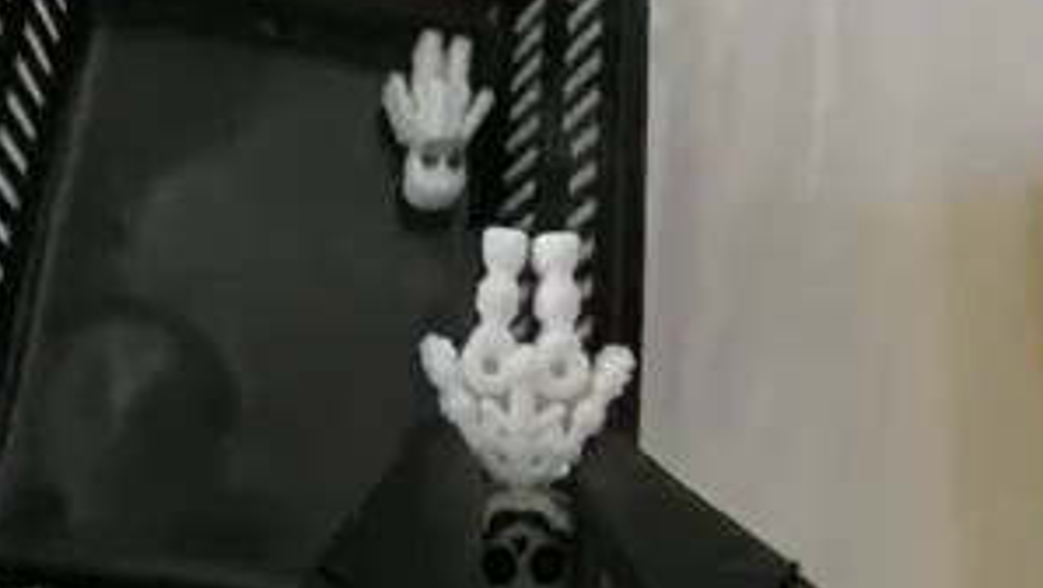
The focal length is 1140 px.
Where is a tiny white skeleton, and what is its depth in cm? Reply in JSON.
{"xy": [428, 99], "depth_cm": 22.1}
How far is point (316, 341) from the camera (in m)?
0.211
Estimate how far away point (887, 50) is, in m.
0.262
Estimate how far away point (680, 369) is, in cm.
22.6
